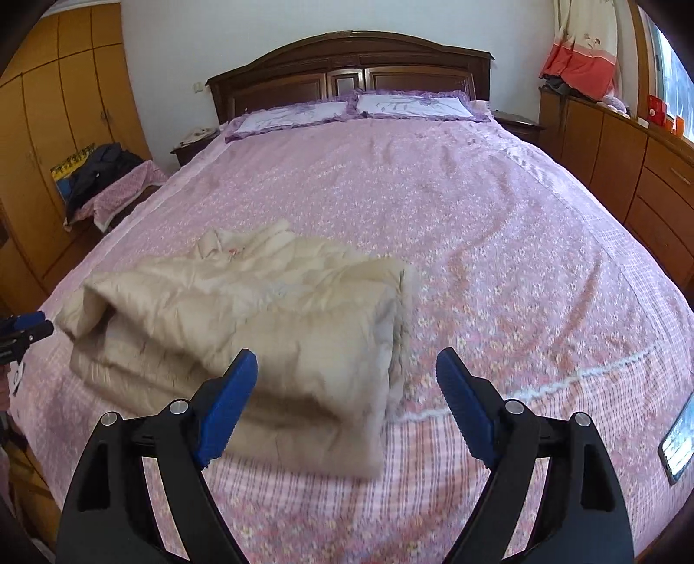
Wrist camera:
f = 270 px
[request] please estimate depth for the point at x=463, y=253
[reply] 33 cm
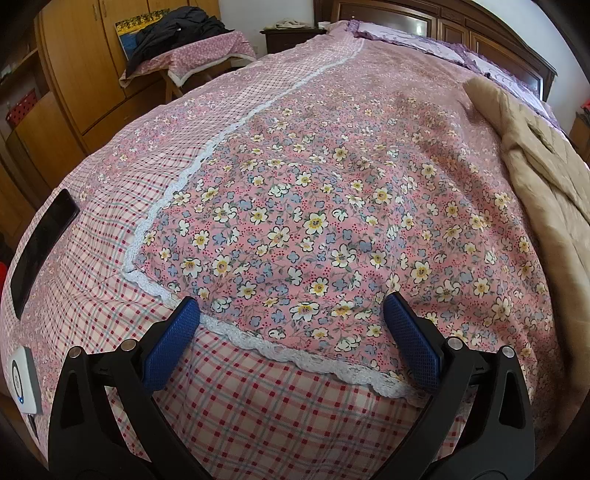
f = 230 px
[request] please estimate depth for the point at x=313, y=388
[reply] 8 cm
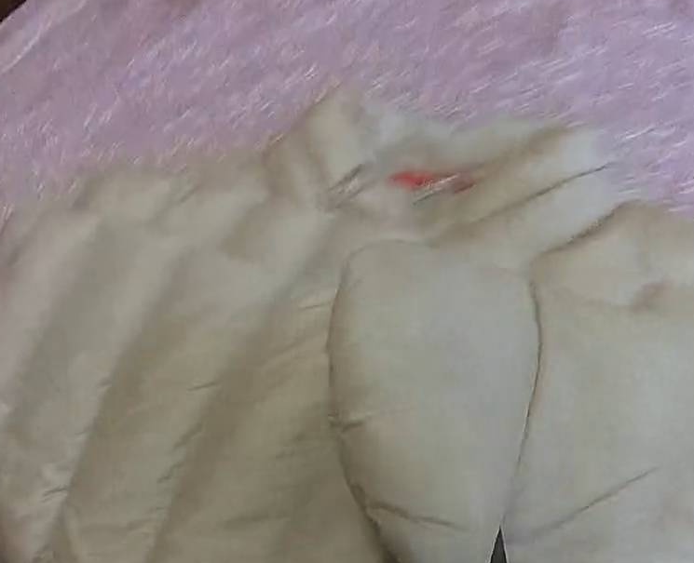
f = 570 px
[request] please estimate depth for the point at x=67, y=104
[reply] 50 cm
